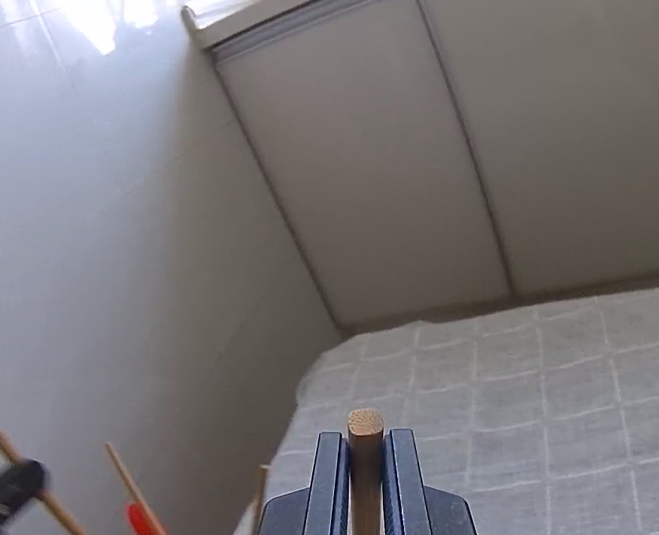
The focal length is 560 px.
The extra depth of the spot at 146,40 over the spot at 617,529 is 46.6 cm.
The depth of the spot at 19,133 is 58.3 cm.
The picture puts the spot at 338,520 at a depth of 7.7 cm.
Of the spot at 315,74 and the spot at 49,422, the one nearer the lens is the spot at 49,422.
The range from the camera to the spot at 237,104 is 97.8 cm.
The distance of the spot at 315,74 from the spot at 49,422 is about 67.1 cm.
